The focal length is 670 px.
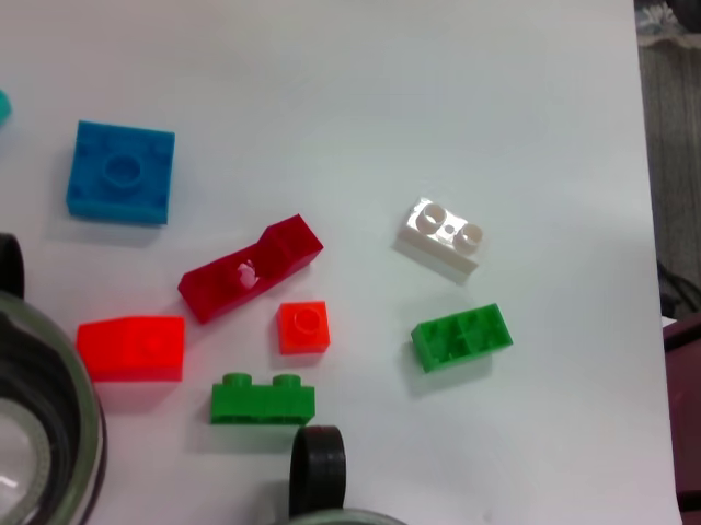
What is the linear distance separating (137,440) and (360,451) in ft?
0.231

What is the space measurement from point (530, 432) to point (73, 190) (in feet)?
0.577

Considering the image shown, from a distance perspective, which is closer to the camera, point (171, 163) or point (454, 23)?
point (171, 163)

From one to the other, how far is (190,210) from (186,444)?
81 millimetres

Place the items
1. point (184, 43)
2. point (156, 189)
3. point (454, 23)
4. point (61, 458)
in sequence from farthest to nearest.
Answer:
point (454, 23), point (184, 43), point (156, 189), point (61, 458)

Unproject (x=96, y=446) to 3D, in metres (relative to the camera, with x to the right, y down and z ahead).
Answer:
(-0.059, 0.043, 0.161)

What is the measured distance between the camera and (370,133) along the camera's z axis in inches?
10.60

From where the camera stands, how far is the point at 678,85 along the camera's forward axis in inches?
58.51

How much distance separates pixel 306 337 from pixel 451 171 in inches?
3.86

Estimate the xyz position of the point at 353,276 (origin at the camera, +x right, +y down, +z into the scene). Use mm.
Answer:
(4, 4, 243)

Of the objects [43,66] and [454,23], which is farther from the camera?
[454,23]

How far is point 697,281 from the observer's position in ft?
4.199

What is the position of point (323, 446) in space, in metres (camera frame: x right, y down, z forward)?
(-0.005, 0.049, 0.181)

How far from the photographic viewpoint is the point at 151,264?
0.227 m

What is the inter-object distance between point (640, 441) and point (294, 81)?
0.190m

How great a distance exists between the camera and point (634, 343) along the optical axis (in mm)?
259

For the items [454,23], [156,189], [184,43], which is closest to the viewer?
[156,189]

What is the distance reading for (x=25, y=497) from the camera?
0.191 meters

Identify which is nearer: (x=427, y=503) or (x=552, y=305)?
(x=427, y=503)

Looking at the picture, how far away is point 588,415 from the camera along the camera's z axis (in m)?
0.243

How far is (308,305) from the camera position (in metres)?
0.225

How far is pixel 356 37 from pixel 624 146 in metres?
0.127

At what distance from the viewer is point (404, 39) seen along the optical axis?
0.292 metres
